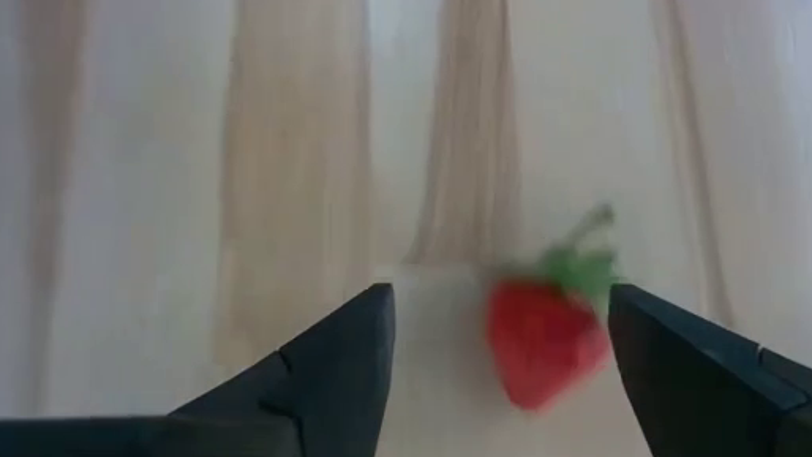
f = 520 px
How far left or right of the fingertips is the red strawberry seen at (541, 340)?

right by 8 mm

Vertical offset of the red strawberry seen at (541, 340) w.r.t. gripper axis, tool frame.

down by 18 mm

